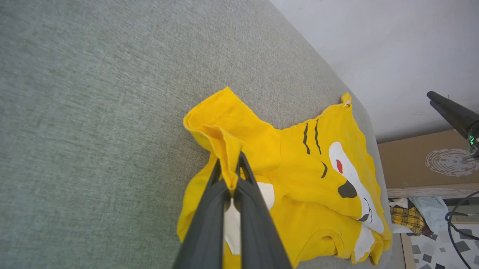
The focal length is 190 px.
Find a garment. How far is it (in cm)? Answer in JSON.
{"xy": [406, 217], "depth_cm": 97.5}
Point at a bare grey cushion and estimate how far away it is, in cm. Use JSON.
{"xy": [112, 64], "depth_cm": 12.2}
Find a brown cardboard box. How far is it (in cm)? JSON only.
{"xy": [428, 171], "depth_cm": 72.1}
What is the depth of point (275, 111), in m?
0.221
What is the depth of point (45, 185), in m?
0.093
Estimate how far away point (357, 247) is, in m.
0.269
